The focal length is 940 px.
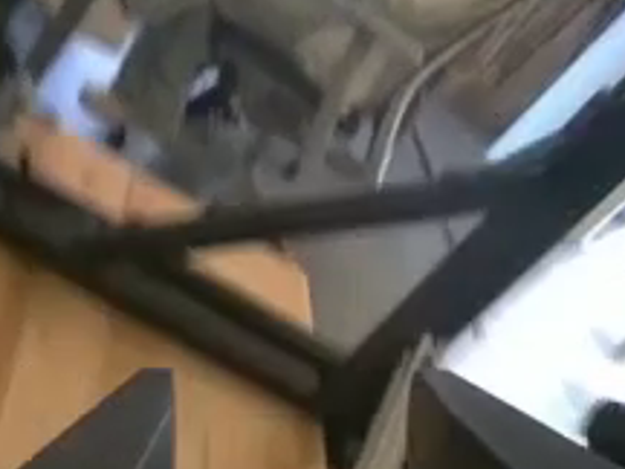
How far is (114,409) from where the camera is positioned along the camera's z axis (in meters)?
0.090

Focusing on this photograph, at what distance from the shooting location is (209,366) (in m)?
0.642

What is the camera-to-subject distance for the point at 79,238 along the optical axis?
0.596 m

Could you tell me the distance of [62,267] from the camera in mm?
601

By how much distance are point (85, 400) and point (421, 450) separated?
0.463 meters

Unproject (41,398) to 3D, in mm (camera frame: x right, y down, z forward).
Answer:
(-153, 92, 515)

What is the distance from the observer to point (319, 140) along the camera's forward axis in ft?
7.610

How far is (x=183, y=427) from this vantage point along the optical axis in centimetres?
57.8

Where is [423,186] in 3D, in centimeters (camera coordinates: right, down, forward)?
(6.6, -2.9, 58.4)

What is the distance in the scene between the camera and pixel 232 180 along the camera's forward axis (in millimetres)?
2508

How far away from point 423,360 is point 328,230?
0.394ft

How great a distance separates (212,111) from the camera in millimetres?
2461

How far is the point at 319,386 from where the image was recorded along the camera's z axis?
68.1cm

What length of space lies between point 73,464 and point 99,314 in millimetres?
543

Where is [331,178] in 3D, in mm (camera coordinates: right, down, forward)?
(39, -140, 2376)
